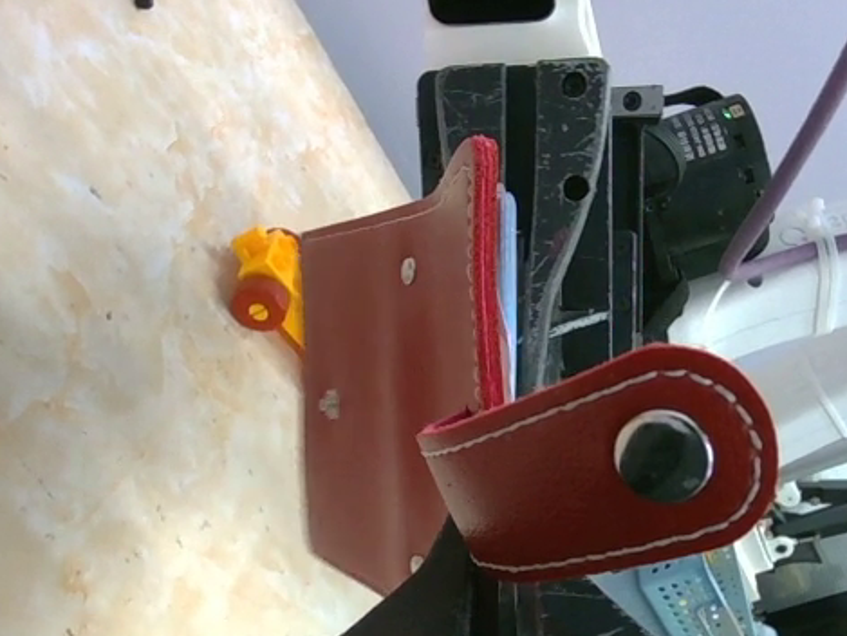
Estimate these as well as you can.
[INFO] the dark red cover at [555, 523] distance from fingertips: 5.4 centimeters.
